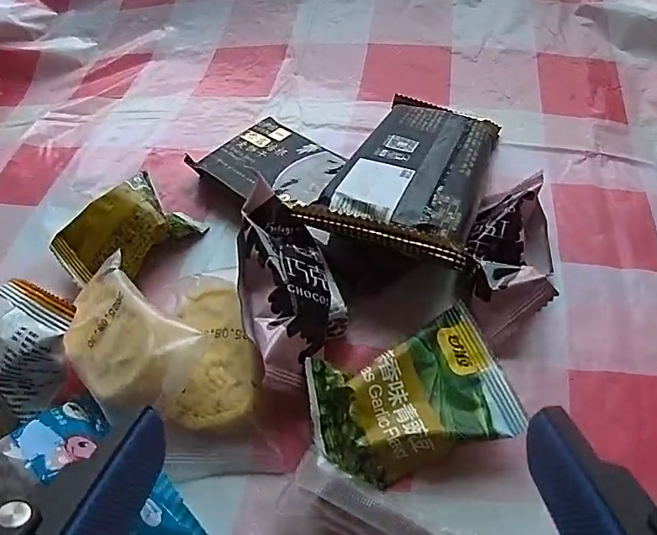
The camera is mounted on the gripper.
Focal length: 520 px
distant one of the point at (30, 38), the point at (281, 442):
The point at (30, 38).
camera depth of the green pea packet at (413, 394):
167 mm.
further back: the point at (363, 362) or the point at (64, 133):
The point at (64, 133).
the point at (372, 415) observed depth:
163 mm.
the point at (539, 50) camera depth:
299 mm.
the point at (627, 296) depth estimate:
201 mm.
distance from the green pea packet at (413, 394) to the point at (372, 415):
16 mm.
